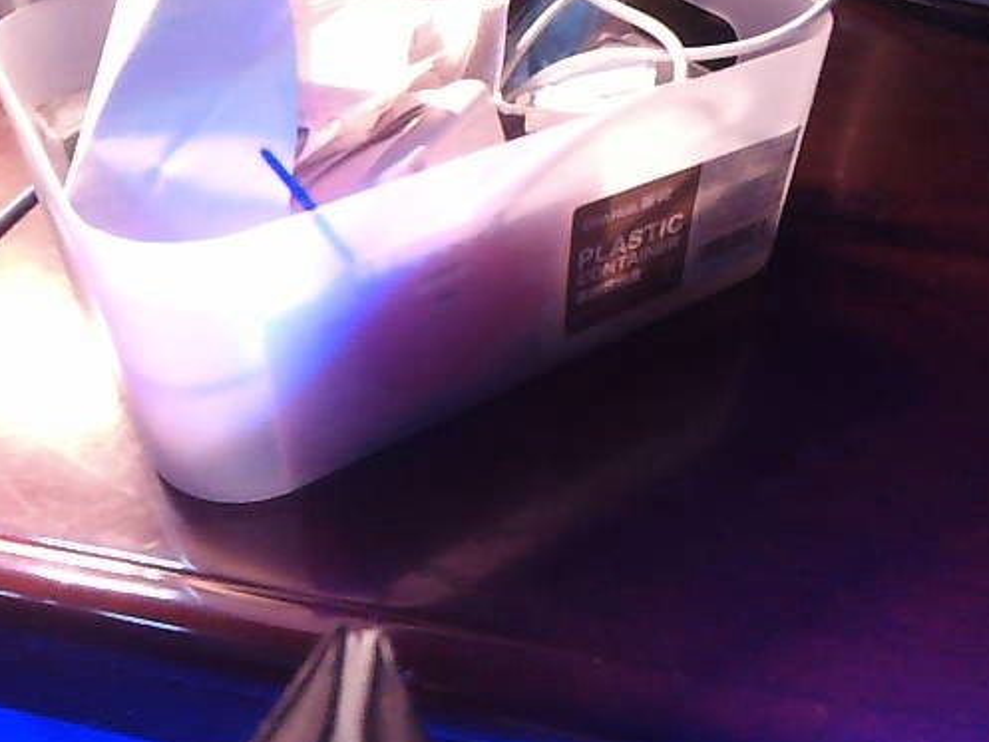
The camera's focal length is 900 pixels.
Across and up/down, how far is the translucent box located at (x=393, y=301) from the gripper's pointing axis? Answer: left 0.005 m, down 0.031 m
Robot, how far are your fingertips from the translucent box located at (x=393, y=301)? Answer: around 0.127 m
